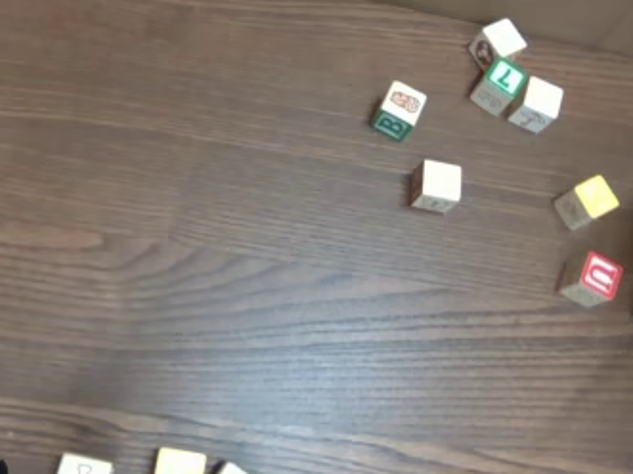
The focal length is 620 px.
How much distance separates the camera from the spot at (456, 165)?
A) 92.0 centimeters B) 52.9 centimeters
B
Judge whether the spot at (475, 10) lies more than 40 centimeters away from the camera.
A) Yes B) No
A
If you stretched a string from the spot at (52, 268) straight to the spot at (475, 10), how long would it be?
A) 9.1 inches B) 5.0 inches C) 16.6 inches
C
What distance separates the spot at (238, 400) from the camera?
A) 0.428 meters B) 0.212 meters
A
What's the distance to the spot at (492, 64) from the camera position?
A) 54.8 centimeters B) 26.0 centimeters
A
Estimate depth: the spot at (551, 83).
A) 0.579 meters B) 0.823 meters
A
